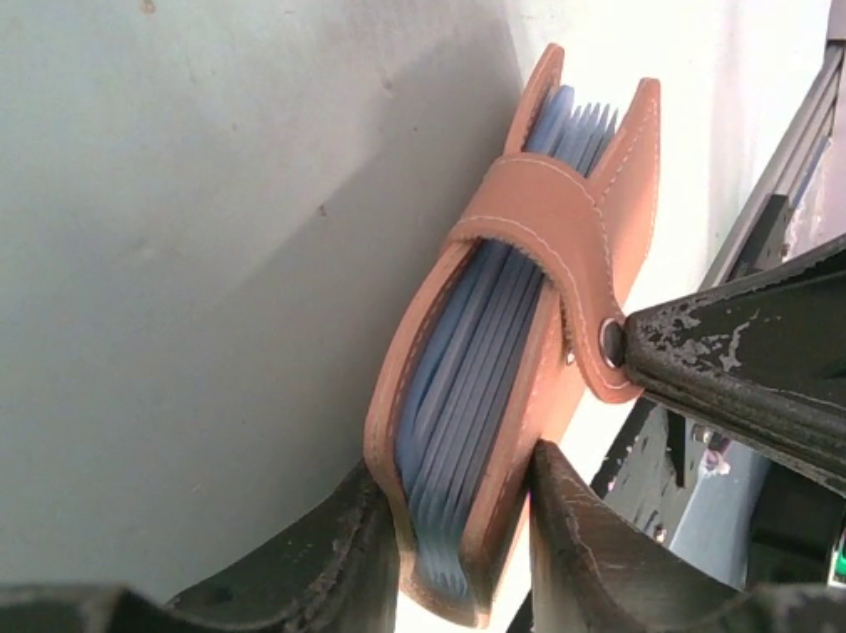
how much to nudge the hand left or right for the card holder at x=510, y=339
For the card holder at x=510, y=339: 0.008 m to the right.
The card holder at x=510, y=339 is how far from the camera?
Depth: 0.127 m.
